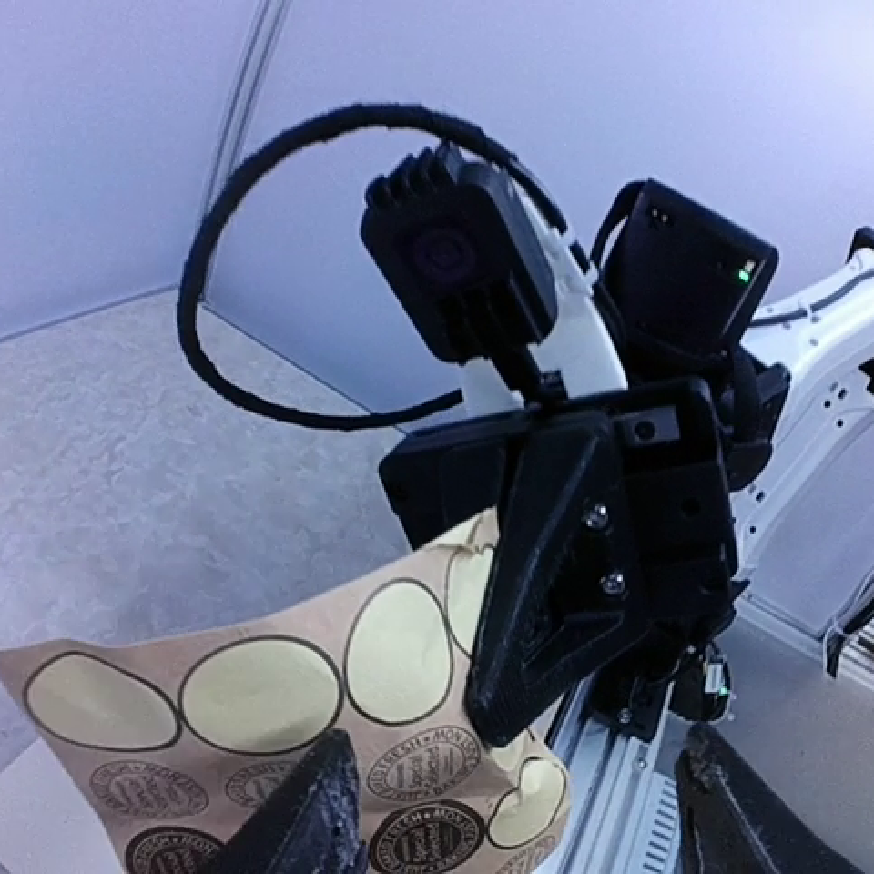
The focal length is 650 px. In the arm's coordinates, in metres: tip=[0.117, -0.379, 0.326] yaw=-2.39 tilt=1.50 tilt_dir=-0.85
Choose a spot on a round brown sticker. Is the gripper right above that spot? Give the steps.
Round brown sticker: at (432, 760)
Going straight down, the gripper lands at: (430, 853)
Error right in the picture ~ -0.007 m
Error up in the picture ~ 0.011 m
Picture right, in the arm's axes = (cos(yaw), sin(yaw)) = (cos(-2.39), sin(-2.39)) = (-0.731, -0.683)
Picture up, in the arm's axes = (-sin(yaw), cos(yaw)) = (0.683, -0.731)
Move = error right * picture right + error up * picture up = -0.007 * (-0.731, -0.683) + 0.011 * (0.683, -0.731) = (0.013, -0.003) m
Goal = tip + move = (0.117, -0.379) + (0.013, -0.003) = (0.130, -0.382) m
Distance to move = sqrt(0.013**2 + (-0.003)**2) = 0.013 m
Lined up (within 0.02 m)? 0.013 < 0.02, so yes
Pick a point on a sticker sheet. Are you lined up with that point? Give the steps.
Sticker sheet: at (173, 732)
Going straight down, the gripper lands at: (430, 853)
Error right in the picture ~ -0.054 m
Error up in the picture ~ -0.006 m (measured parallel to the ground, though from here the point appears above the landing spot)
Picture right, in the arm's axes = (cos(yaw), sin(yaw)) = (cos(-2.39), sin(-2.39)) = (-0.731, -0.683)
Picture up, in the arm's axes = (-sin(yaw), cos(yaw)) = (0.683, -0.731)
Move = error right * picture right + error up * picture up = -0.054 * (-0.731, -0.683) + (-0.006) * (0.683, -0.731) = (0.035, 0.041) m
Goal = tip + move = (0.117, -0.379) + (0.035, 0.041) = (0.152, -0.338) m
Distance to move = sqrt(0.035**2 + 0.041**2) = 0.054 m
Lined up (within 0.02 m)? 0.054 >= 0.02, so no
